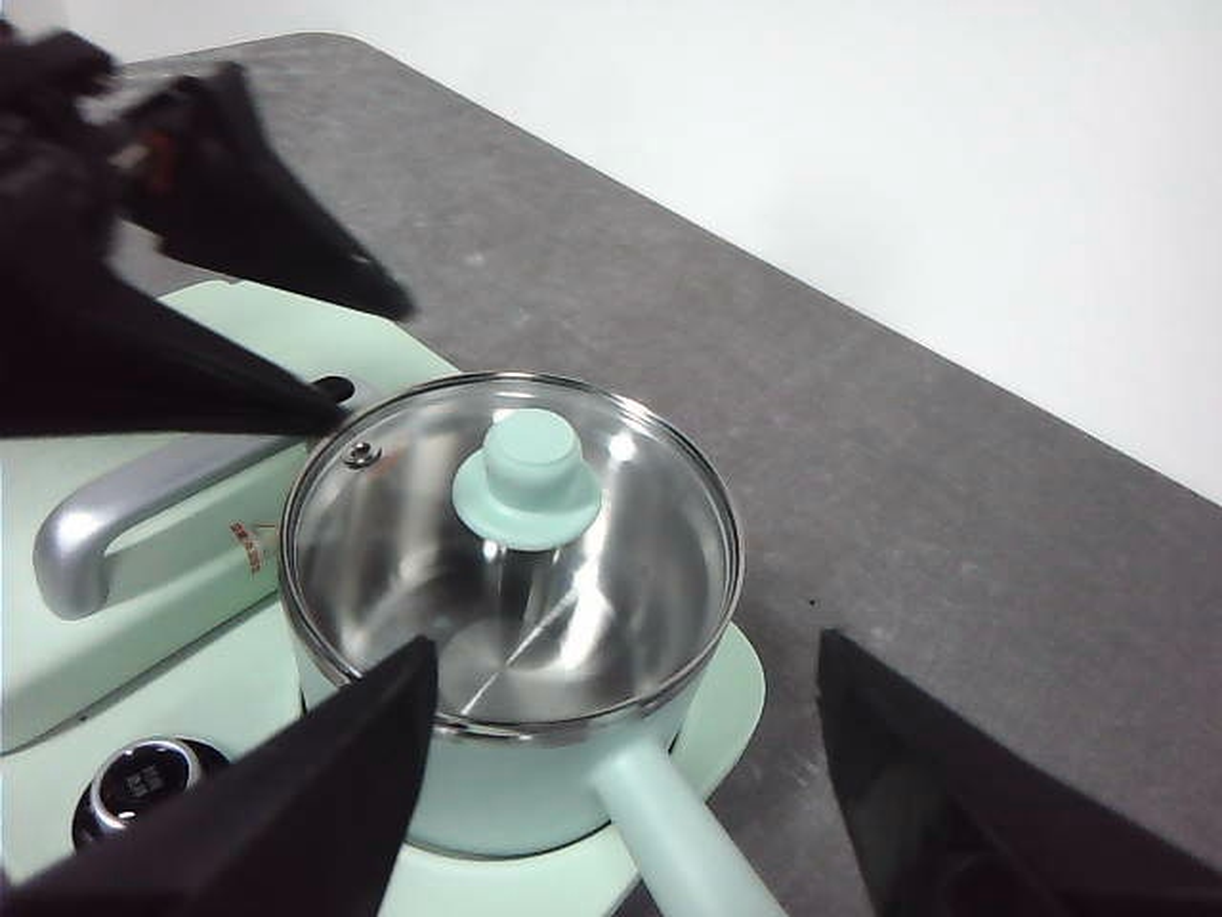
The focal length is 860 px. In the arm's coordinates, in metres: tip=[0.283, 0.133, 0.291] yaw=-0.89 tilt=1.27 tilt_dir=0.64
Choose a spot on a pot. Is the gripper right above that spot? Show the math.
Pot: at (524, 520)
Spot straight below the gripper: below the picture
Error right in the picture ≈ -0.021 m
Error up in the picture ≈ 0.125 m
Picture right, in the arm's axes = (cos(yaw), sin(yaw)) = (cos(-0.89), sin(-0.89)) = (0.629, -0.777)
Picture up, in the arm's axes = (-sin(yaw), cos(yaw)) = (0.777, 0.629)
Move = error right × picture right + error up × picture up = -0.021 × (0.629, -0.777) + 0.125 × (0.777, 0.629) = (0.084, 0.095) m
Goal = tip + move = (0.283, 0.133) + (0.084, 0.095) = (0.367, 0.228) m
Length of the move = √(0.084² + 0.095²) = 0.127 m
Lined up (within 0.02 m)? 0.127 ≥ 0.02, so no
